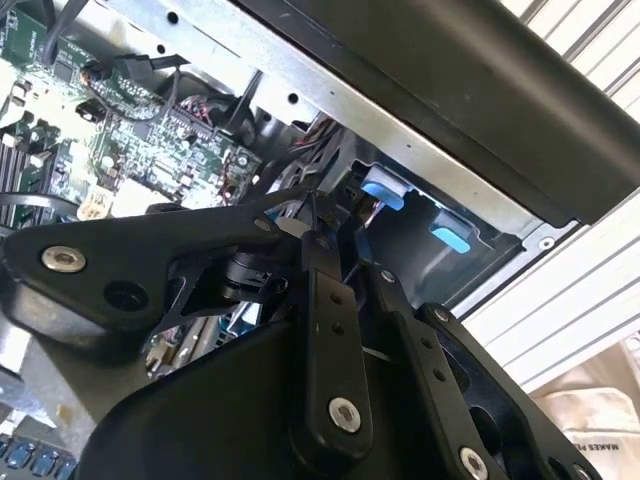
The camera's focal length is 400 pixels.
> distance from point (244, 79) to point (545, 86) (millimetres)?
124 mm
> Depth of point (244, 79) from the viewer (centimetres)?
18.0 cm
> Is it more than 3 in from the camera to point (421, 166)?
yep
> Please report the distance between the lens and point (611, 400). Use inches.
21.6 in
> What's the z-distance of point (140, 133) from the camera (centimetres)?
28.3 cm
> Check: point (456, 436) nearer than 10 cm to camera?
yep
